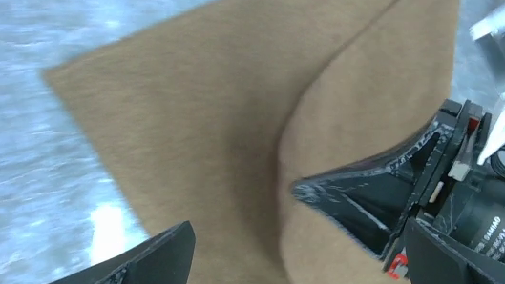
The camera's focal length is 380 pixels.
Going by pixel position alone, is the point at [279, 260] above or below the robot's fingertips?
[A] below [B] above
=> A
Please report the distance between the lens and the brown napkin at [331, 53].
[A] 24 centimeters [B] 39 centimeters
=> B
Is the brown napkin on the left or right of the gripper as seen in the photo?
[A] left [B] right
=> B
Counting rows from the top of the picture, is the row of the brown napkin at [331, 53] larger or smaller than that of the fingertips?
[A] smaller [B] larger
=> A
